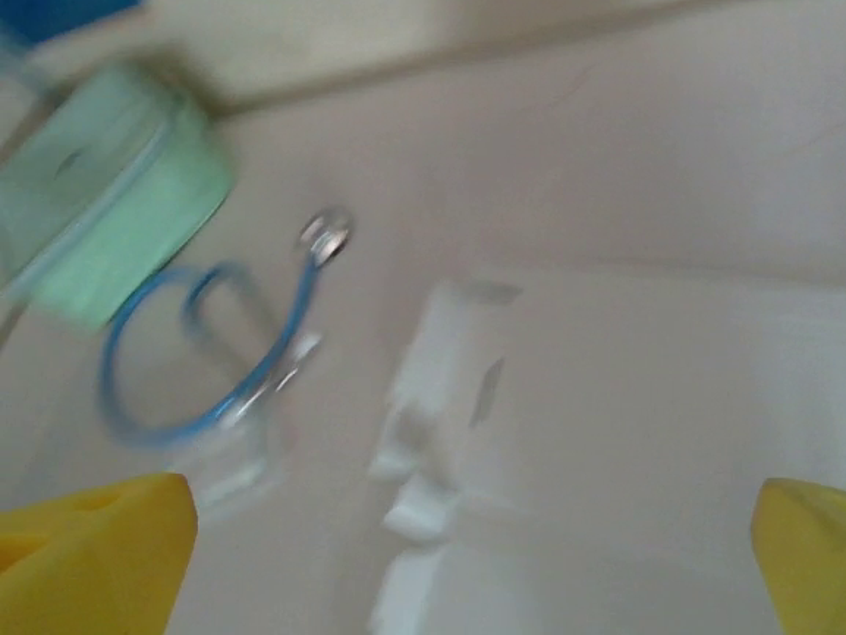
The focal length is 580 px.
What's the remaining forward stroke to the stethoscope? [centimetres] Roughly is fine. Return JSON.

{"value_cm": 38}

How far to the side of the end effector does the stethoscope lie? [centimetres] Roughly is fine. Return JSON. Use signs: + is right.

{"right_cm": -12}

